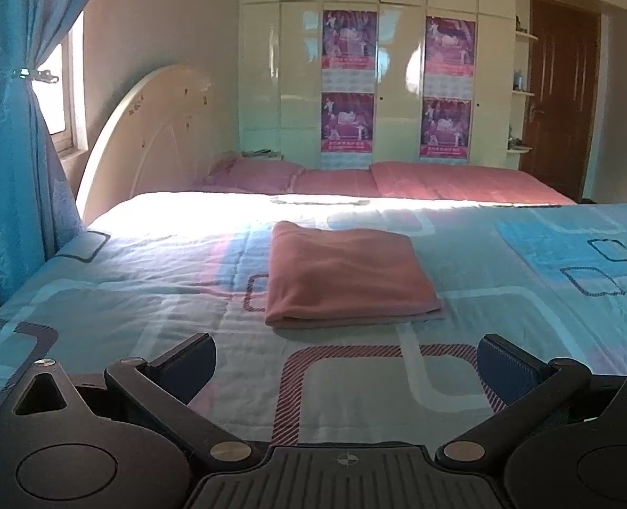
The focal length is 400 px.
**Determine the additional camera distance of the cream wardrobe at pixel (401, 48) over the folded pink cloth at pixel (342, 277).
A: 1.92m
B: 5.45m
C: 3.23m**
A

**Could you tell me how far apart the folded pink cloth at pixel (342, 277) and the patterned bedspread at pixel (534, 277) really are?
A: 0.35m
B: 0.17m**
A

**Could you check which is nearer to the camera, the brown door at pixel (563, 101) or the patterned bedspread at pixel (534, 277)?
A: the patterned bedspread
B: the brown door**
A

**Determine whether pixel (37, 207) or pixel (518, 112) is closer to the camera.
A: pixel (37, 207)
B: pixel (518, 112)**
A

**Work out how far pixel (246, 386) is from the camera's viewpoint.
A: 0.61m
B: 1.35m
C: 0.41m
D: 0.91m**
C

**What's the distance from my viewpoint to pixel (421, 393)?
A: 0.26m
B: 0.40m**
B

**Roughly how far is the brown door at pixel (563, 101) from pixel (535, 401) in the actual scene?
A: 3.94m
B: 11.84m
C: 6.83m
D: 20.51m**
A

